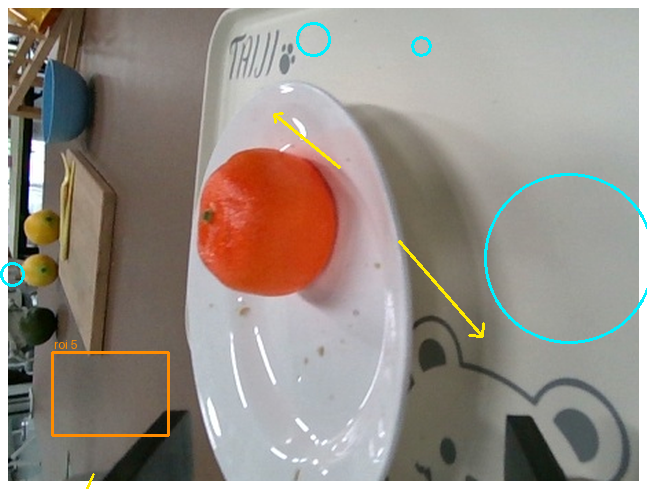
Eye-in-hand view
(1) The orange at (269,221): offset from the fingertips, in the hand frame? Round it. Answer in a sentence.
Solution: In the end effector's own frame, reaching the orange at (269,221) takes a move of 4 cm left, 6 cm up and 9 cm forward.
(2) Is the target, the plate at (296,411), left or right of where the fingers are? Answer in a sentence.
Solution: Horizontally, the plate at (296,411) is offset from the gripper to the left.
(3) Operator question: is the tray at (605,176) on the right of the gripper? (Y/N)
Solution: Y
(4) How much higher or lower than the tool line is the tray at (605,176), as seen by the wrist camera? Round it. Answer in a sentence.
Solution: Aligning the fingers with the tray at (605,176), as seen in the wrist camera, takes a vertical move of 8 cm up.
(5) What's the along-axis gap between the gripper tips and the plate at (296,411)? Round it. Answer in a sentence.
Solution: Projected onto the approach axis, the distance from the fingertips to the plate at (296,411) comes to 14 cm.
